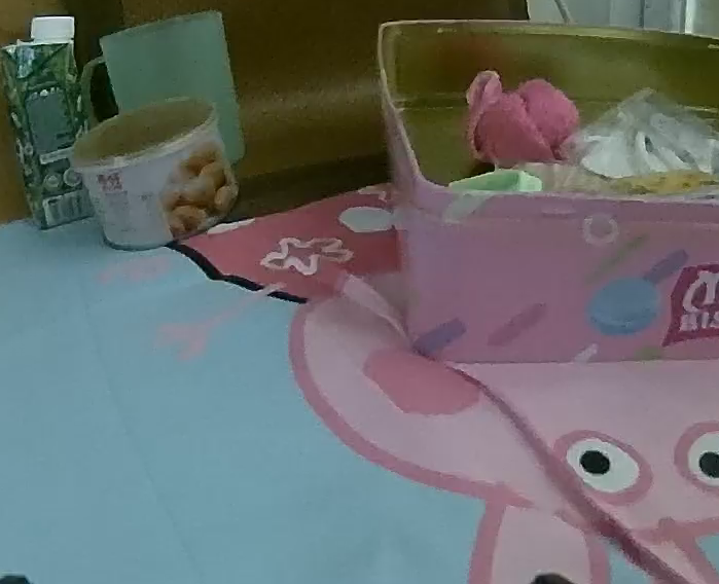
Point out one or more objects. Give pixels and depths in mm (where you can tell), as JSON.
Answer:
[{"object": "pink plush toy", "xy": [518, 113], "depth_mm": 409}, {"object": "clear plastic packet", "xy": [647, 139]}, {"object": "snack tub", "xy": [157, 172], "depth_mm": 378}, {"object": "blue Peppa Pig tablecloth", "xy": [118, 439], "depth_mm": 258}, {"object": "green cup", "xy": [168, 58], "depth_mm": 453}, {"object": "green drink carton", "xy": [43, 131], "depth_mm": 432}]

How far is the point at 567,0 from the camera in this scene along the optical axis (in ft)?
2.261

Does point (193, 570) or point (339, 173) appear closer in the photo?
point (193, 570)

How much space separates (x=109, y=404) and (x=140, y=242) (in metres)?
0.141

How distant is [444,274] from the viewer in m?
0.274

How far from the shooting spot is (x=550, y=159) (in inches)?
15.83

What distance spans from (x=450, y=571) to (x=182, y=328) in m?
0.166

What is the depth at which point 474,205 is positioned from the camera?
0.258 meters

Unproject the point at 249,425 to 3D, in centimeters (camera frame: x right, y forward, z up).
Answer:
(-3.8, 26.1, -4.6)

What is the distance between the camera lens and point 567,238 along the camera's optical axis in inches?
10.32

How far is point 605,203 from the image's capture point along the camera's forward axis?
0.255 m

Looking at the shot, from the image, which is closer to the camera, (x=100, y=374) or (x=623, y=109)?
(x=100, y=374)

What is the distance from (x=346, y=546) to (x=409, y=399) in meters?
0.067

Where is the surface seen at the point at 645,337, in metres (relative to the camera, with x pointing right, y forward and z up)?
(0.111, 0.283, -0.015)

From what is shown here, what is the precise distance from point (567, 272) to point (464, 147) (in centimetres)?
21.3

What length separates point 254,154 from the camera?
1.639 feet

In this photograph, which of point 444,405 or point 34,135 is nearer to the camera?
point 444,405

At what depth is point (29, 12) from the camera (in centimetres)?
46.4
